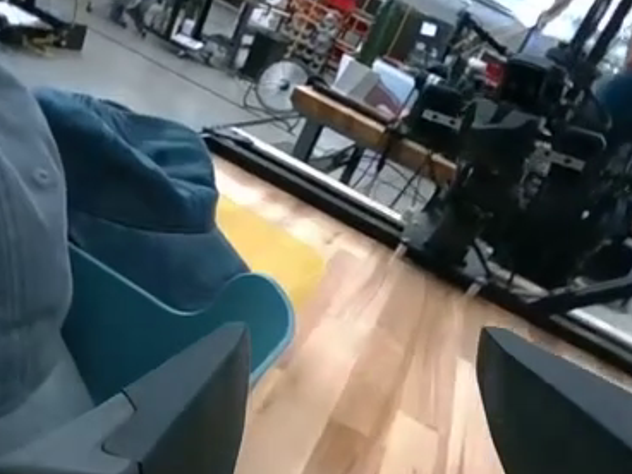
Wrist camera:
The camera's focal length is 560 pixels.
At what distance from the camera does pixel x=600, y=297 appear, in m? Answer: 0.700 m
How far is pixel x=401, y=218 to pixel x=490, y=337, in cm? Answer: 73.6 cm
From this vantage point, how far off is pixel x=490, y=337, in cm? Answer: 10.2 cm
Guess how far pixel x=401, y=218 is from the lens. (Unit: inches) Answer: 32.7 in
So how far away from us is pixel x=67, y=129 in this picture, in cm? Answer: 31.1 cm
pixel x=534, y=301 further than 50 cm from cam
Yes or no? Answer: Yes
